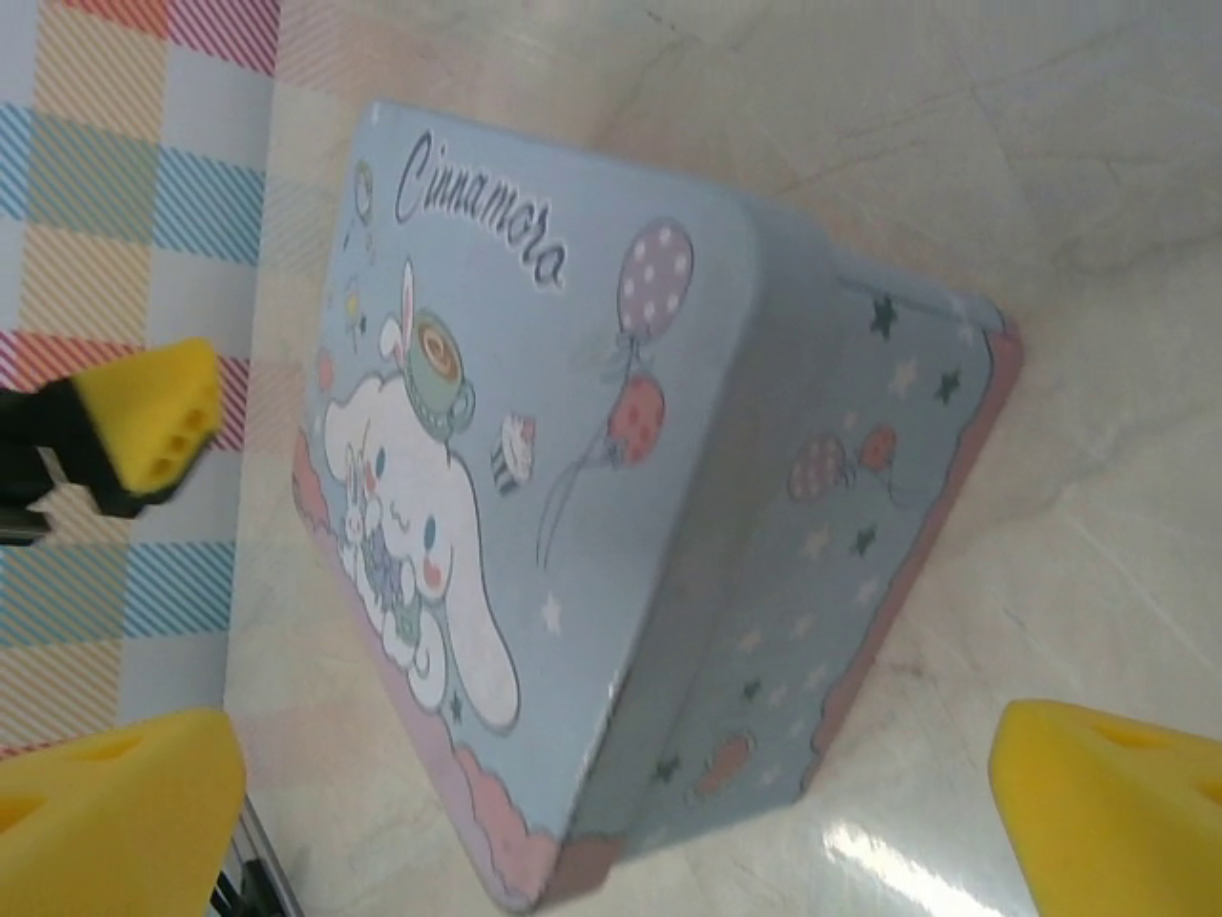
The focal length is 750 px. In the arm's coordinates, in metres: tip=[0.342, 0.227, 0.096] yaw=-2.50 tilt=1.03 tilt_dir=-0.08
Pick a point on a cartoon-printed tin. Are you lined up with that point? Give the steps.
Cartoon-printed tin: pixel (638, 444)
Where the gripper would land if it went straight down: (957, 678)
Gap right in the image ≈ -0.006 m
Gap up in the image ≈ 0.039 m
Image right, in the arm's axes = (cos(yaw), sin(yaw)) = (cos(-2.50), sin(-2.50)) = (-0.801, -0.598)
Image up, in the arm's axes = (-sin(yaw), cos(yaw)) = (0.598, -0.801)
Move = gap right * image right + gap up * image up = -0.006 * (-0.801, -0.598) + 0.039 * (0.598, -0.801) = (0.028, -0.028) m
New position = tip + move = (0.342, 0.227) + (0.028, -0.028) = (0.370, 0.199) m
Distance to move = sqrt(0.028^2 + (-0.028)^2) = 0.040 m
Lined up (within 0.02 m)? 0.040 >= 0.02, so no
